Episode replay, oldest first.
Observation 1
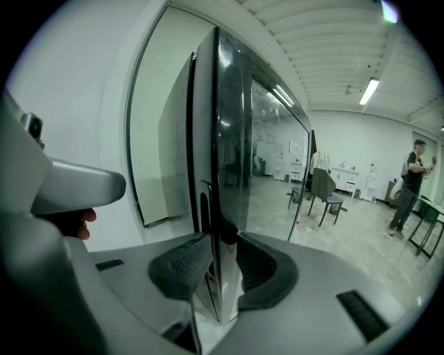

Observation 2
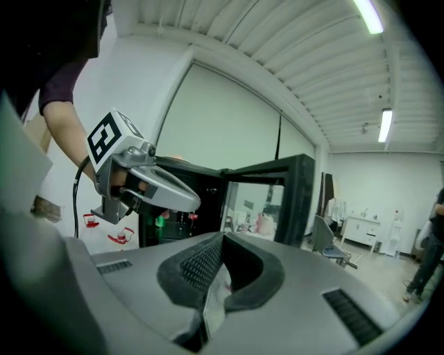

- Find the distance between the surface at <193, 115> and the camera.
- 106.2 centimeters
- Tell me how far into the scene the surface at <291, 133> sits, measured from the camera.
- 186.9 centimeters
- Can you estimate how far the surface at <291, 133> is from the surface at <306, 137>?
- 78.3 centimeters
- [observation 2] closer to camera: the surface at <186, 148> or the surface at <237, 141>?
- the surface at <186, 148>
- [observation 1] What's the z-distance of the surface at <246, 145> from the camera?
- 10.0 centimeters
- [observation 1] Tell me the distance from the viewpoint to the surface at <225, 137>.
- 8.7 centimeters
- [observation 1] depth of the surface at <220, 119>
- 8.1 centimeters
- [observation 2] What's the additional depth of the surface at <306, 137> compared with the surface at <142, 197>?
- 205.9 centimeters
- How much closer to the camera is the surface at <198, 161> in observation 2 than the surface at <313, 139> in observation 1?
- 119.1 centimeters
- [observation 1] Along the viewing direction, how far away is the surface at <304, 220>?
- 132.1 centimeters
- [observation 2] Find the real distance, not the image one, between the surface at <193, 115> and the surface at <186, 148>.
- 40.5 centimeters
